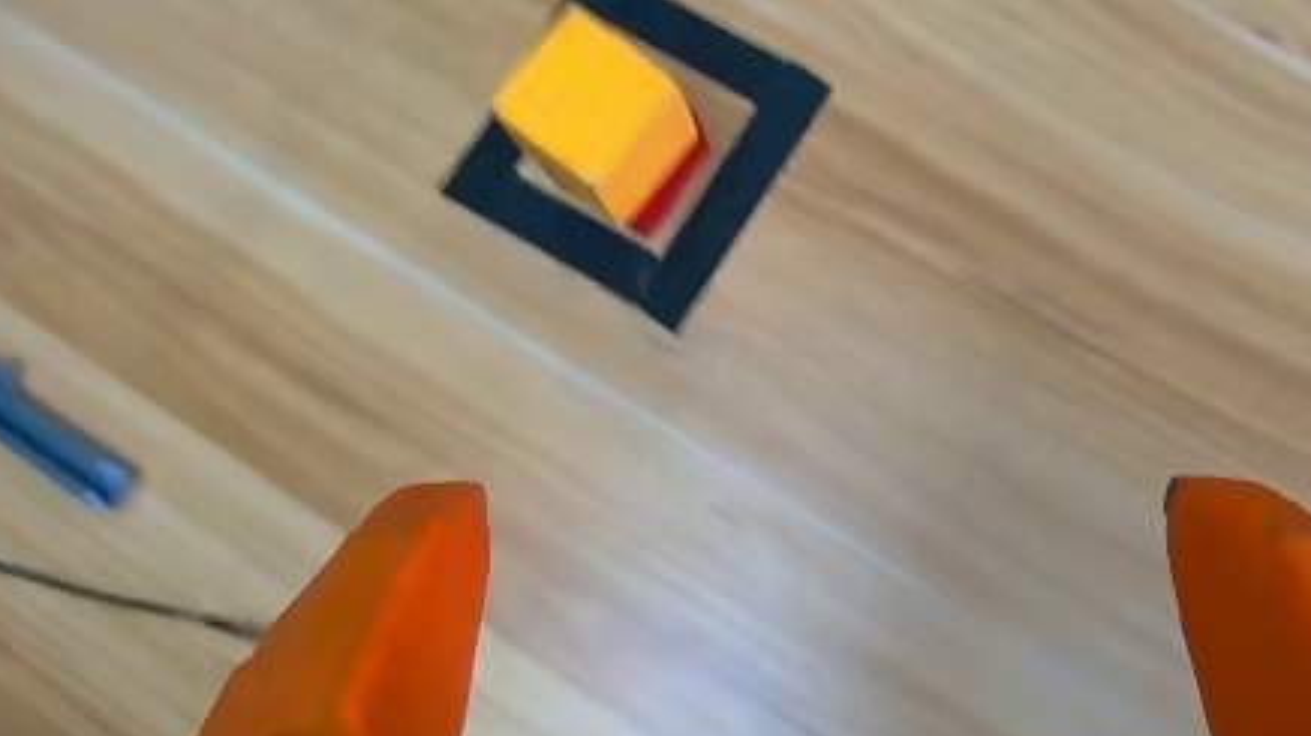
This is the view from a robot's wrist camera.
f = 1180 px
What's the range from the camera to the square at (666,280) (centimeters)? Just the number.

40.8

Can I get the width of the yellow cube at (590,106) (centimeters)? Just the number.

5.5

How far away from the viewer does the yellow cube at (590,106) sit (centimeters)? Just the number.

33.3

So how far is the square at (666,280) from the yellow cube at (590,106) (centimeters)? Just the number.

8.5

